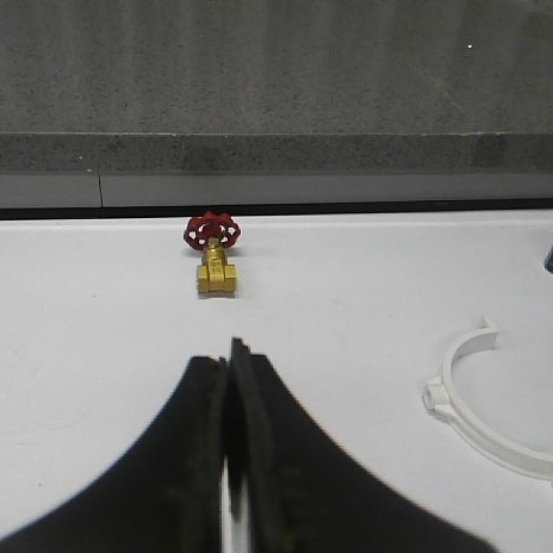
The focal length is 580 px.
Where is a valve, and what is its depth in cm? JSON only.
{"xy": [213, 232], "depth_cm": 53.6}
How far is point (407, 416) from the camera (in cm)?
42.0
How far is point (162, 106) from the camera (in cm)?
58.0
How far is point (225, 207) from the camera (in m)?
0.613
